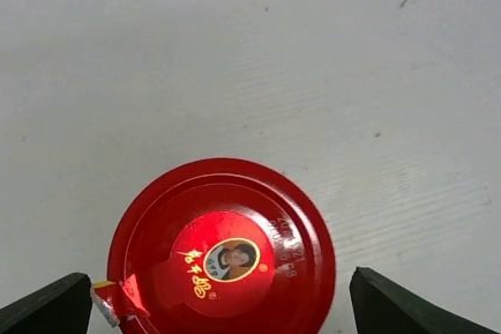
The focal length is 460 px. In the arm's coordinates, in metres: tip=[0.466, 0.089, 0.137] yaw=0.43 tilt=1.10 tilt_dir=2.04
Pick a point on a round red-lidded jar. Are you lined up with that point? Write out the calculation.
Round red-lidded jar: at (222, 258)
Where the gripper would land if it went straight down: (219, 280)
Gap right in the image ≈ 0.003 m
Gap up in the image ≈ 0.004 m
Image right, in the arm's axes = (cos(yaw), sin(yaw)) = (cos(0.43), sin(0.43)) = (0.909, 0.417)
Image up, in the arm's axes = (-sin(yaw), cos(yaw)) = (-0.417, 0.909)
Move = gap right × image right + gap up × image up = 0.003 × (0.909, 0.417) + 0.004 × (-0.417, 0.909) = (0.001, 0.005) m
New position = tip + move = (0.466, 0.089) + (0.001, 0.005) = (0.467, 0.094) m
Distance to move = √(0.001² + 0.005²) = 0.005 m
Lined up (within 0.02 m)? 0.005 < 0.02, so yes
